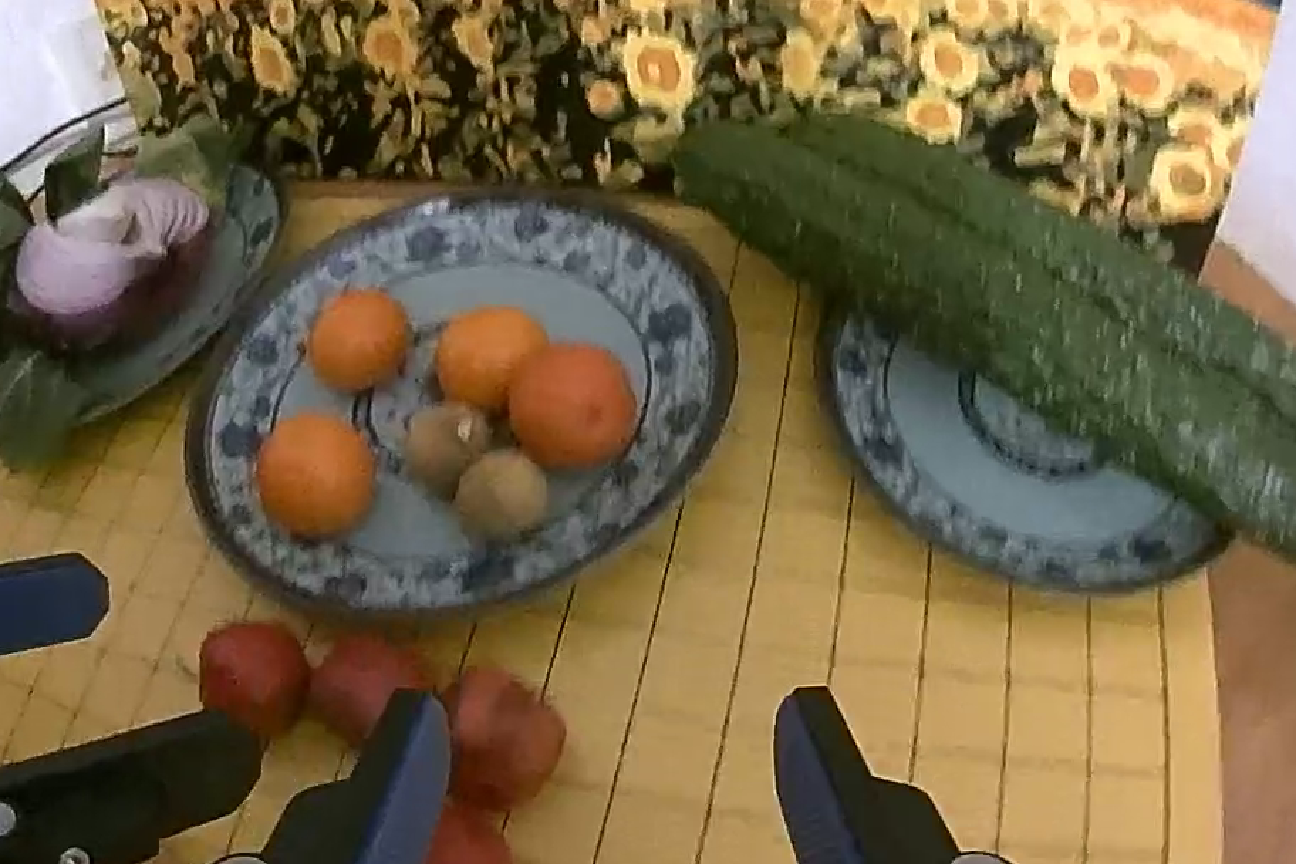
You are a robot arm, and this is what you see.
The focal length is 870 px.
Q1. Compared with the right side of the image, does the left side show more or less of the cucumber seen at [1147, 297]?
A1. Less.

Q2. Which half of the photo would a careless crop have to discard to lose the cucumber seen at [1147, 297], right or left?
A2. Right.

